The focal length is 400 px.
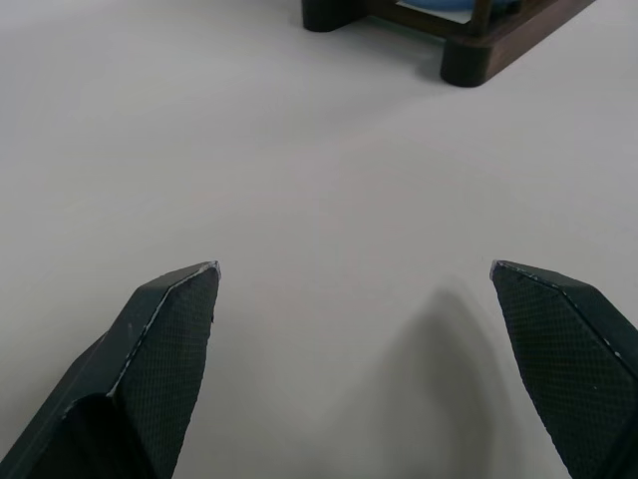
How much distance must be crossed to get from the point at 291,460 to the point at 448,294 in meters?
0.07

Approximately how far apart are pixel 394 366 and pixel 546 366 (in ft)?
0.13

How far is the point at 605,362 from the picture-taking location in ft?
0.20

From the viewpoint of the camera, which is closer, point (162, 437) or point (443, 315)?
point (162, 437)

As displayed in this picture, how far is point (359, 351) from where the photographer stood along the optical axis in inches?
4.34

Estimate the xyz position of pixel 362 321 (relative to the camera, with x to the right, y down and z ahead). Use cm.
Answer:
(1.3, 2.4, 11.6)

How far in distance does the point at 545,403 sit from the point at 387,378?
39mm

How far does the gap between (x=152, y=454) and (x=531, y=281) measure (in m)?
0.08

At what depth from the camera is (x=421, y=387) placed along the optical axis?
103 millimetres

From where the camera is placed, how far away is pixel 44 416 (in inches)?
2.11

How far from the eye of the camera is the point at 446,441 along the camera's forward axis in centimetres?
9.4

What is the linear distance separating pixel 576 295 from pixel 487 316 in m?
0.05

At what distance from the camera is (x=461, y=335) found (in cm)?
11.2

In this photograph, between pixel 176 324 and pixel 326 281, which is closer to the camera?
pixel 176 324

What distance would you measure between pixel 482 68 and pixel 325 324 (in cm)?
16.0

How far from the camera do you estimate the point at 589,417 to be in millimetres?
65

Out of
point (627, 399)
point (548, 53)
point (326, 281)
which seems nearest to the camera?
point (627, 399)

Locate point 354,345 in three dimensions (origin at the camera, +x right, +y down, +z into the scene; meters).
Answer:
(0.010, 0.030, 0.111)

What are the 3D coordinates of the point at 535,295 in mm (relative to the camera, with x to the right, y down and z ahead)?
(46, 11, 82)

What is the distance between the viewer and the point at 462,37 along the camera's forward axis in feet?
0.62

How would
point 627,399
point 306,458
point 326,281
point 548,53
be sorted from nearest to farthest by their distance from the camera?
1. point 627,399
2. point 306,458
3. point 326,281
4. point 548,53

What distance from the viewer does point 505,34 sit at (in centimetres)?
19.4

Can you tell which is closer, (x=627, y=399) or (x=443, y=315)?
(x=627, y=399)
